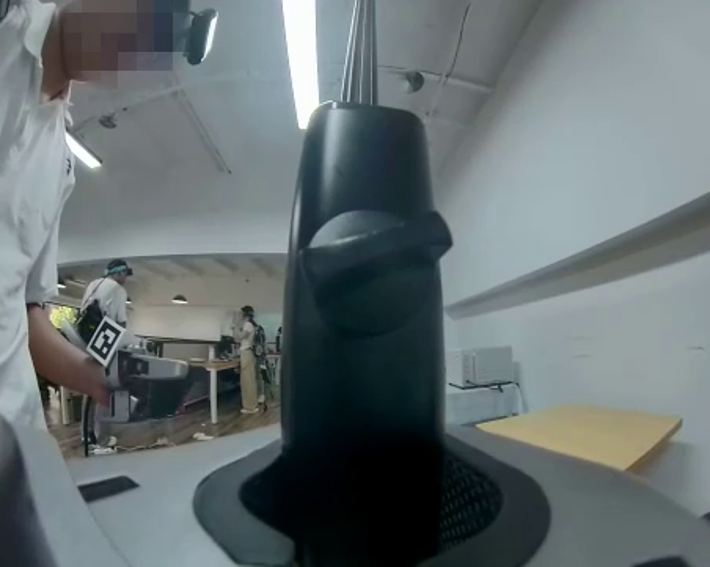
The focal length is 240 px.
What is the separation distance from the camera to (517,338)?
134.0 centimetres

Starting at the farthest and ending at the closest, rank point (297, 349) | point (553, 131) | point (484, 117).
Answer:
point (484, 117) → point (553, 131) → point (297, 349)

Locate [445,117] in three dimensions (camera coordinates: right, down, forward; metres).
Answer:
(0.883, -1.712, 2.063)

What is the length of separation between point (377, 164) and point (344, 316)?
2.29 inches

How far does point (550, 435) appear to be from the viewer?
1.680ft

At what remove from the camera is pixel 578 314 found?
0.87m

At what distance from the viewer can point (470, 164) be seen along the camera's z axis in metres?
2.01

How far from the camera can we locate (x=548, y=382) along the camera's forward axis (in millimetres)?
997

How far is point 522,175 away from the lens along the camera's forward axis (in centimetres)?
126.1

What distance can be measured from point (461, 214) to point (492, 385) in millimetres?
1672

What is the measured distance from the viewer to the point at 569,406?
75.3 cm

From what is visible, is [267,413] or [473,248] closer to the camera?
[473,248]

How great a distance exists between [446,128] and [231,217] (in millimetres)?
2790

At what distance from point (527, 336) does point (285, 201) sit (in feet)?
9.77

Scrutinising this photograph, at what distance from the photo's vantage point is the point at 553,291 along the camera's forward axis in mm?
1062

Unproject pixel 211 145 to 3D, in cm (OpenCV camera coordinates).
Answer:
(-168.8, -163.6, 239.0)

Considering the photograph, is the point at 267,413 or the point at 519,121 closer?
the point at 519,121

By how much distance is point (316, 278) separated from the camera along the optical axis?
0.07m

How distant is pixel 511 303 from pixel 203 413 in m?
3.46

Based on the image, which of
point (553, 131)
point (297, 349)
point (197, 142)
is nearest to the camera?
point (297, 349)

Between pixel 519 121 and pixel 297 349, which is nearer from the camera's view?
pixel 297 349

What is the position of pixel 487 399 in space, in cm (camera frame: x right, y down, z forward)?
(74.9, 65.2, 112.4)

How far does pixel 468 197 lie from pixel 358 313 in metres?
2.39
